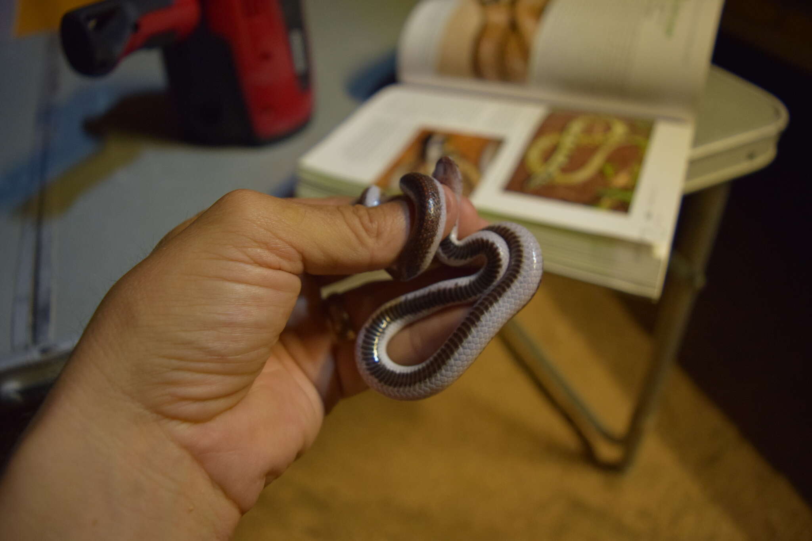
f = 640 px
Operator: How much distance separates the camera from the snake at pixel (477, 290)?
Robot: The range from the camera to the snake at pixel (477, 290) is 18.8 centimetres.
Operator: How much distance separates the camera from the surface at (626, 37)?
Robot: The range from the camera to the surface at (626, 37) is 25.4 centimetres.
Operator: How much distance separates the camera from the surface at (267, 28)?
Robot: The range from the camera to the surface at (267, 28) is 22.4 centimetres.
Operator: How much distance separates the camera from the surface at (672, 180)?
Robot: The range from the camera to the surface at (672, 180) is 21.4 centimetres.
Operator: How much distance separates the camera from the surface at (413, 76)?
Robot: The range from the camera to the surface at (413, 76) is 27.8 centimetres.
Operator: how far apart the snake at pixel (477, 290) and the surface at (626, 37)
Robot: Measured in 3D, the distance from the snake at pixel (477, 290) to the surface at (626, 37) is 13.5 centimetres.
